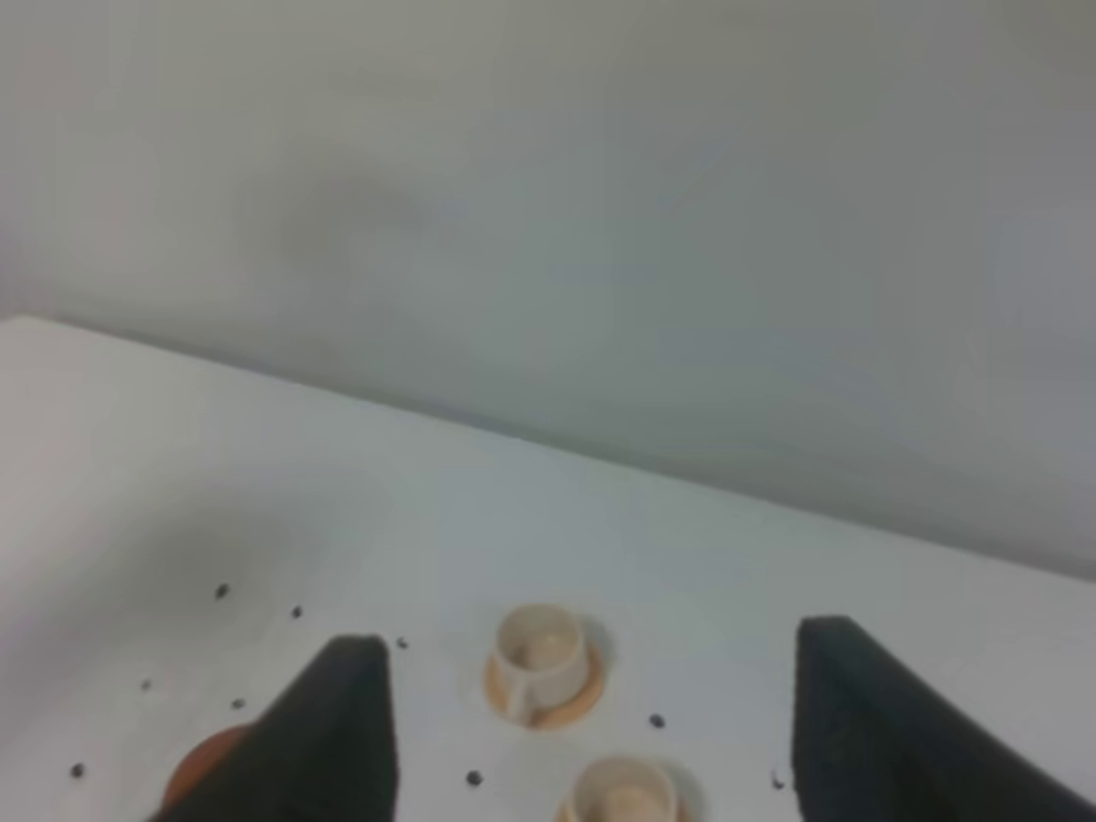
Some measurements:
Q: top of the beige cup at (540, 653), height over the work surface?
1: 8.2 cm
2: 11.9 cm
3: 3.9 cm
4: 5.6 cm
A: 4
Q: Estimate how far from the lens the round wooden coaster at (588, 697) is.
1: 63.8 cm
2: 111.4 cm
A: 1
